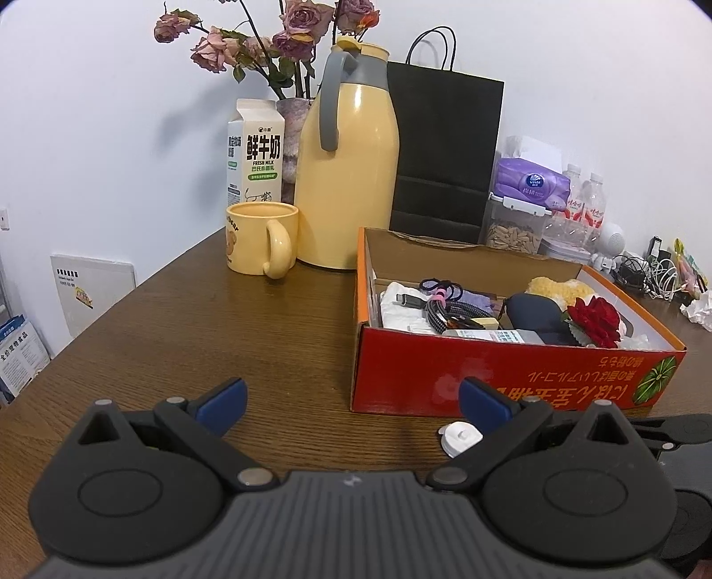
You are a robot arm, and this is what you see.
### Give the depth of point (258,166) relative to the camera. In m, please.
Approximately 0.470 meters

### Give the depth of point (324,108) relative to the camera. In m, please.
Approximately 0.328 meters

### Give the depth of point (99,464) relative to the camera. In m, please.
Approximately 0.050 meters

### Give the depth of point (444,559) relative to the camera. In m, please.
Approximately 0.038 meters

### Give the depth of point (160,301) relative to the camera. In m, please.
Approximately 0.322 meters

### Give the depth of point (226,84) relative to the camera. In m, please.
Approximately 0.563 meters

